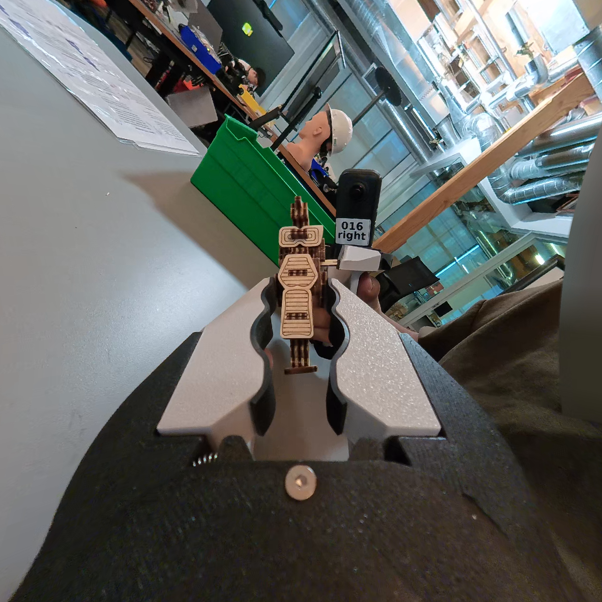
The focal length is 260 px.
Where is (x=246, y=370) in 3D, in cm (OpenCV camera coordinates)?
(-1.6, 2.1, 7.9)

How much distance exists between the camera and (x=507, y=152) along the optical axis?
2.31 m

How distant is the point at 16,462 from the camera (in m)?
0.10

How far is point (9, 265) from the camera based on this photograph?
0.451 ft

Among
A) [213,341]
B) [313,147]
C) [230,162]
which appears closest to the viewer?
[213,341]

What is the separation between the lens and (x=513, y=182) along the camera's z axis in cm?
337.1

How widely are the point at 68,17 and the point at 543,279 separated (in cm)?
111.8

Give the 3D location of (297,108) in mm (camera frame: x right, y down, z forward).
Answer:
(-13, -806, 1104)

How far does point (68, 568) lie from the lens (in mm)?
43

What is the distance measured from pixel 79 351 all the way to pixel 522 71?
443.1cm

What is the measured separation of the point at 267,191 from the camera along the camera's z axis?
0.38m

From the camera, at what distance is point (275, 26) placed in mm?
4696

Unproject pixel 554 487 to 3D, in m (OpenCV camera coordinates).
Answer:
(0.176, 0.129, 0.177)

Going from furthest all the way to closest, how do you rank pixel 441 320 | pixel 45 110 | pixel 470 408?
pixel 441 320 > pixel 45 110 > pixel 470 408

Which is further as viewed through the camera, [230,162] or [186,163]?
[186,163]

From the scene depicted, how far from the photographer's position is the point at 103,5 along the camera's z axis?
2.49 m

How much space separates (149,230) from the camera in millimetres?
243

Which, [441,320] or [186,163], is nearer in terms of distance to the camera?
[186,163]

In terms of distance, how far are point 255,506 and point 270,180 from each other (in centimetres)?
38.7

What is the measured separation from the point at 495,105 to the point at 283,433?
14.142 ft

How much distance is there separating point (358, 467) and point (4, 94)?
354 mm

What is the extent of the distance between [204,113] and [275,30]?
11.894ft

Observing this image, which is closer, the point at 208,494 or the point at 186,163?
the point at 208,494
